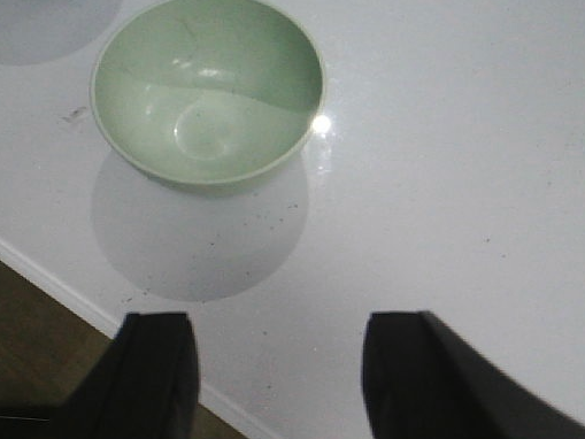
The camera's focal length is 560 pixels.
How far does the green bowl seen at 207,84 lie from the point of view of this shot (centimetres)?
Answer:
roughly 37.5 cm
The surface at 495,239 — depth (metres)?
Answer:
roughly 0.361 m
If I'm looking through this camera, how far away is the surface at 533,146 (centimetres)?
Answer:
roughly 38.9 cm
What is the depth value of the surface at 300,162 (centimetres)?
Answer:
roughly 37.2 cm
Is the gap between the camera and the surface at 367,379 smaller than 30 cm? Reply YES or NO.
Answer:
YES
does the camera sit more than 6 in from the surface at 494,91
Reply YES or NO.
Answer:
YES
